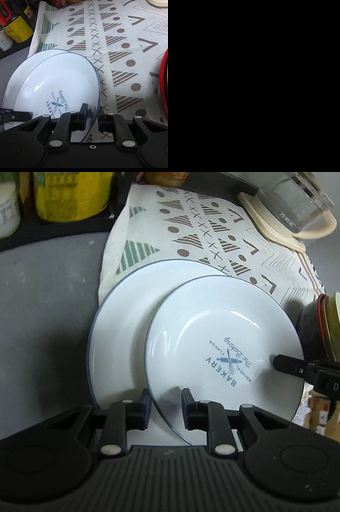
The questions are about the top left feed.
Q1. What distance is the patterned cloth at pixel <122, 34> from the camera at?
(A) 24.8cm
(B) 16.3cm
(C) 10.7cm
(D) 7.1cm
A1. (A) 24.8cm

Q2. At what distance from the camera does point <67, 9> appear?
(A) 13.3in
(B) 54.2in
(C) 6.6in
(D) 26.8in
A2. (A) 13.3in

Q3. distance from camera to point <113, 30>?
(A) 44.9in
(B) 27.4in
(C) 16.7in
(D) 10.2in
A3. (D) 10.2in

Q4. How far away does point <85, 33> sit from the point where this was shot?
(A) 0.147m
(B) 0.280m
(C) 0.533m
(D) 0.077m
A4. (B) 0.280m

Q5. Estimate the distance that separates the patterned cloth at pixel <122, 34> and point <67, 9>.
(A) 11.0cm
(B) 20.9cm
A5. (B) 20.9cm

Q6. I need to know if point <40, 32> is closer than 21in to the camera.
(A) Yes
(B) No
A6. (A) Yes

